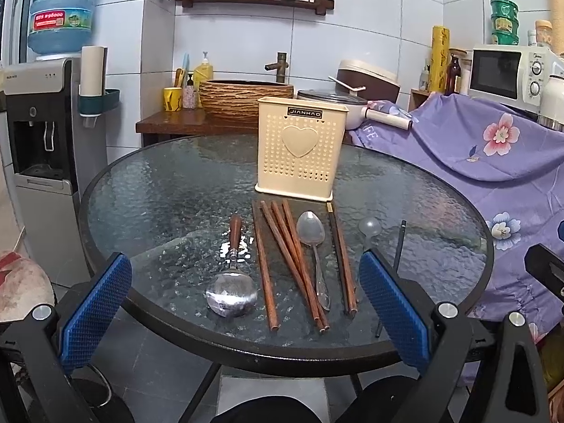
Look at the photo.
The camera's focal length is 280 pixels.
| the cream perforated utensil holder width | 13.0 cm. |
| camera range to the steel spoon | 34.2 cm. |
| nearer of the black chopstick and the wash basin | The black chopstick. |
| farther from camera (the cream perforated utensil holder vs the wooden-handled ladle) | The cream perforated utensil holder. |
